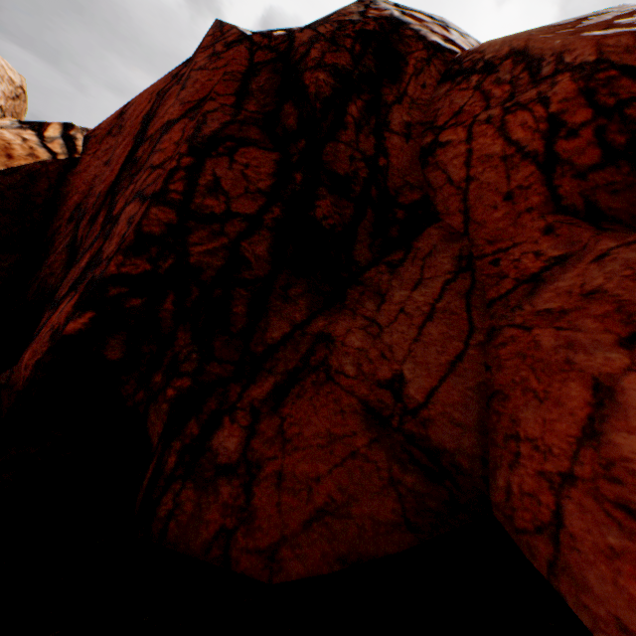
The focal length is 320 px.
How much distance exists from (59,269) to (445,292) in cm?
890

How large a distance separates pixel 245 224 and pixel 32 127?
1525 inches

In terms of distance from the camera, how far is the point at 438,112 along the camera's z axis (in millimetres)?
6449

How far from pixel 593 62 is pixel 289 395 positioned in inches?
255

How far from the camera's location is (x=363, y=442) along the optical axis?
399 centimetres

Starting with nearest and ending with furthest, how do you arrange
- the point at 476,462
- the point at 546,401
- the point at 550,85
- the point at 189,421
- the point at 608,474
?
the point at 608,474, the point at 546,401, the point at 476,462, the point at 189,421, the point at 550,85

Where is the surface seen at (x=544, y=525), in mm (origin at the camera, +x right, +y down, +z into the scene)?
(2112, 1936, 2971)

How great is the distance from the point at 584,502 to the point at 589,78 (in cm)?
562

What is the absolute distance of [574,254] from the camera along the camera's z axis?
4.07 meters

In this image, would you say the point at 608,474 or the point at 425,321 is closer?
the point at 608,474

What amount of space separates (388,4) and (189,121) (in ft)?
20.6

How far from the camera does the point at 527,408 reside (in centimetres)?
362

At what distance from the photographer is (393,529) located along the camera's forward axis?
337 centimetres

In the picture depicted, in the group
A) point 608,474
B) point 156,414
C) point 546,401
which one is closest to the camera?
point 608,474

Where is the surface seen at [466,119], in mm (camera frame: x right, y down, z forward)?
(2719, -3629, 5820)

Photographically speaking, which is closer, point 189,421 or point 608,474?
point 608,474

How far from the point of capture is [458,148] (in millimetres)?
5754

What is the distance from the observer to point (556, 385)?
11.2 ft

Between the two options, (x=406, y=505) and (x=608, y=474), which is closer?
(x=608, y=474)

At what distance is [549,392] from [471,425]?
3.21ft

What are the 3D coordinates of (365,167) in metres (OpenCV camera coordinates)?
(0.90, -2.86, 6.04)

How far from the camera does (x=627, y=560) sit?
93.3 inches

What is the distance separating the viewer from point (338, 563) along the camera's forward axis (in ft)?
10.4
